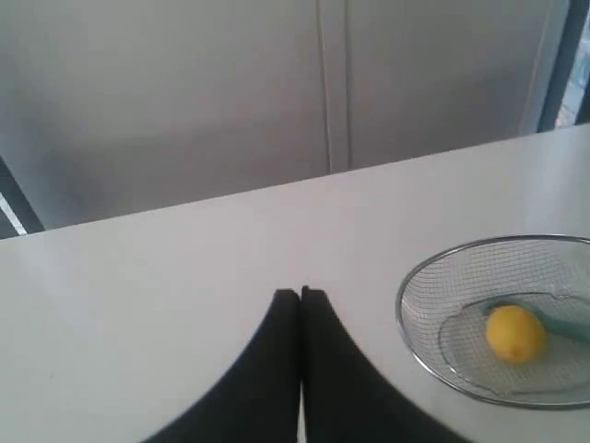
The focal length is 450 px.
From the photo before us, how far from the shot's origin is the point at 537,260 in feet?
1.877

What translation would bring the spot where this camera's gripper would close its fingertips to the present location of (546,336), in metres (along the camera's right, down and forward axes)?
(0.259, 0.107, 0.353)

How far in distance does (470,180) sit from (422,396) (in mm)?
421

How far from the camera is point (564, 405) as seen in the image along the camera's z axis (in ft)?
1.318

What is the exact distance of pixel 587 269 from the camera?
549 millimetres

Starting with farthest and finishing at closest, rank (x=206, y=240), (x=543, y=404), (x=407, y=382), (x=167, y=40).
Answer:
(x=167, y=40)
(x=206, y=240)
(x=407, y=382)
(x=543, y=404)

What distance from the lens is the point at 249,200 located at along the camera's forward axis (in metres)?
0.810

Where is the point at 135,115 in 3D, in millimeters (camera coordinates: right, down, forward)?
(-332, -180, 960)

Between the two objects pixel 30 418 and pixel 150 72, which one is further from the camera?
pixel 150 72

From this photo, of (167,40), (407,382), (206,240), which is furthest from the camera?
(167,40)

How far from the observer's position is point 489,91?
3.847 feet

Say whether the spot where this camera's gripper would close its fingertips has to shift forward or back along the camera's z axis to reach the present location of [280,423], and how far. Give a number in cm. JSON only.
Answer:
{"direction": "back", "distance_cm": 5.6}

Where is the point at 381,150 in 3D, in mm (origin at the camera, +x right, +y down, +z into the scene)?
(229, -131, 1185)

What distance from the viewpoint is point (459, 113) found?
1188 millimetres

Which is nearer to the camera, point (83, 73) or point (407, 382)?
point (407, 382)

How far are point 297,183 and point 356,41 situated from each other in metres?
0.365

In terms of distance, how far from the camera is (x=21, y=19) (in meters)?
0.818

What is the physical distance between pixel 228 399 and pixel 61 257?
29.96 inches

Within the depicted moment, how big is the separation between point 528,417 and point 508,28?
3.023 feet

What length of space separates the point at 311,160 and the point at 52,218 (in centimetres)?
62.6

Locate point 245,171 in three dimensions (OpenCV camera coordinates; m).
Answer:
(-0.117, -0.073, 1.104)

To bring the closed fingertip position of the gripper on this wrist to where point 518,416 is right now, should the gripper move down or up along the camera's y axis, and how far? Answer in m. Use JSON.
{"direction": "down", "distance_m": 0.184}

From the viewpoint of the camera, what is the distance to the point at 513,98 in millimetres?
1208

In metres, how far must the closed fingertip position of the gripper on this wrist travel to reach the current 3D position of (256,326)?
0.487

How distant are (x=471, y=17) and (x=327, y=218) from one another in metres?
0.629

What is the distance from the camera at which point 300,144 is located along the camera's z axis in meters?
1.095

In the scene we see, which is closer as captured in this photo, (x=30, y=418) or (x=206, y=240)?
(x=30, y=418)
